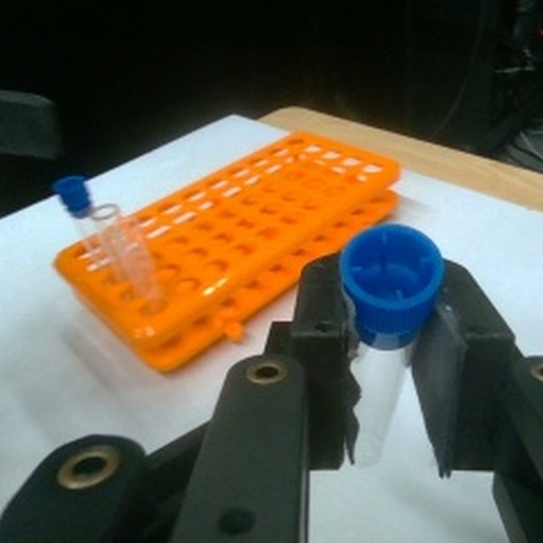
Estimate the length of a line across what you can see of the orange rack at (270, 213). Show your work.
Actual size ≈ 23.6 cm
Edge pixels: (103, 319), (397, 168)
Apparent size = √((397 - 103)² + (319 - 168)²) = 331 px
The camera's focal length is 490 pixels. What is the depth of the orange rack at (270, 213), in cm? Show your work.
Depth = focal length · actual size / apparent size = 490 · 23.6 / 331 = 34.9 cm
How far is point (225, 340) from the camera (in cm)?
32.5
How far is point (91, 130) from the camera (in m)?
1.020
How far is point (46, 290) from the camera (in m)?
0.383
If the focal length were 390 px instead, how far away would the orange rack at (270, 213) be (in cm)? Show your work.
Depth = focal length · actual size / apparent size = 390 · 23.6 / 331 = 27.8 cm
